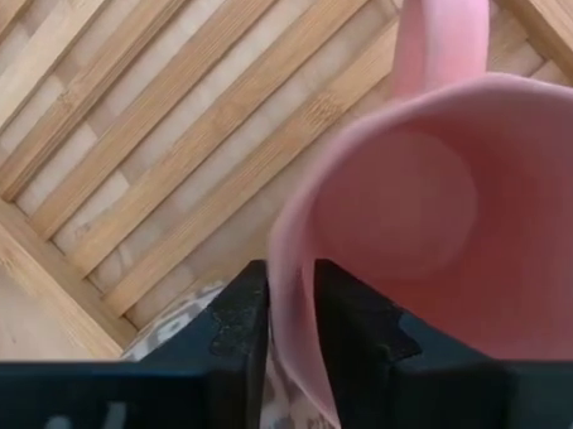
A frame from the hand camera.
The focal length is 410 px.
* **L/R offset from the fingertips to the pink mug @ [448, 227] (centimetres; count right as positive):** 6.9
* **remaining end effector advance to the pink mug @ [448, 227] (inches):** 2.3
